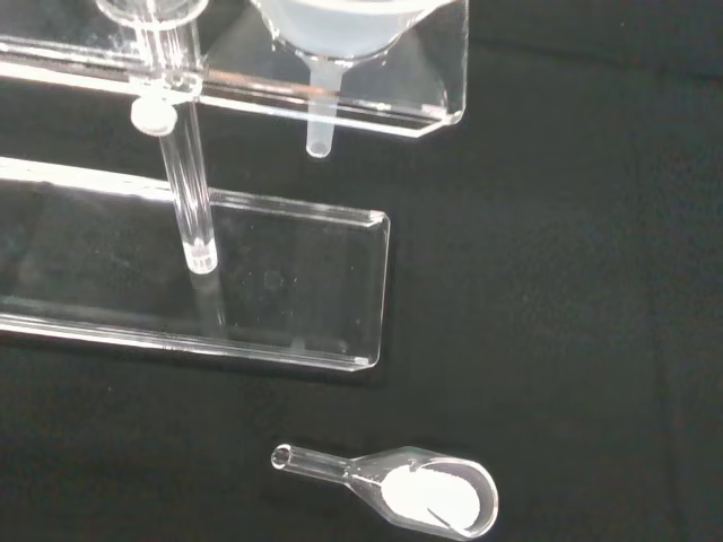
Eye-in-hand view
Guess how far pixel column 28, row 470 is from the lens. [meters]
0.314m

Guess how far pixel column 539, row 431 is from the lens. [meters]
0.356m

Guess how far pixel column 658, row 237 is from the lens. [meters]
0.425m

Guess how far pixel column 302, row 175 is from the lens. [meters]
0.411m

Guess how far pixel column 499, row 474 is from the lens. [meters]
0.343m

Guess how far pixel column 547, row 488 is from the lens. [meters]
0.343m

